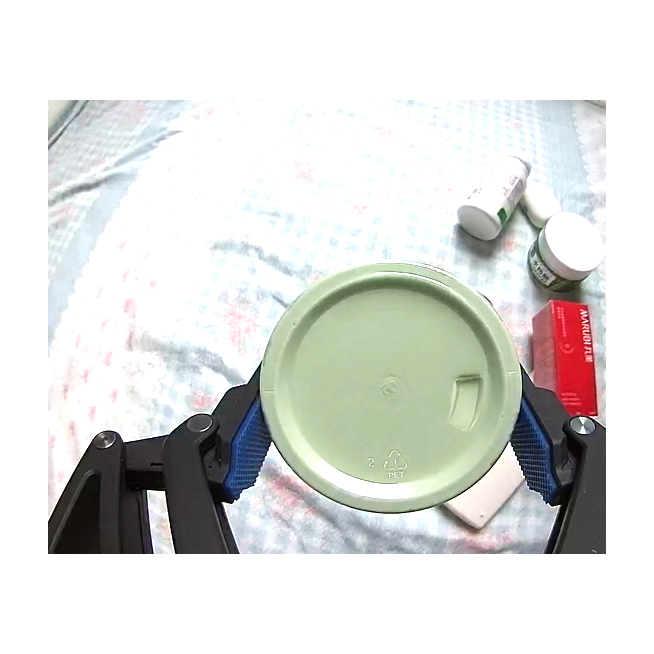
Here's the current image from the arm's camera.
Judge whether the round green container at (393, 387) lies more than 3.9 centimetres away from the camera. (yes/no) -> yes
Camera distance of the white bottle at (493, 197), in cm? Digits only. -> 30.3
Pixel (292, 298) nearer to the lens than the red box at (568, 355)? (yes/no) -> no
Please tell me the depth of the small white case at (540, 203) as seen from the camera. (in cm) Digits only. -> 32.5
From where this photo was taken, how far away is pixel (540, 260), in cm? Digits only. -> 29.6
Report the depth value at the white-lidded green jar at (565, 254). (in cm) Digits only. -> 27.0
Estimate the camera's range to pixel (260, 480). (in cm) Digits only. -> 27.9
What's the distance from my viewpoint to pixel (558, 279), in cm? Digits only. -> 29.1
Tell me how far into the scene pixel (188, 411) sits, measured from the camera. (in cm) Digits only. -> 30.3
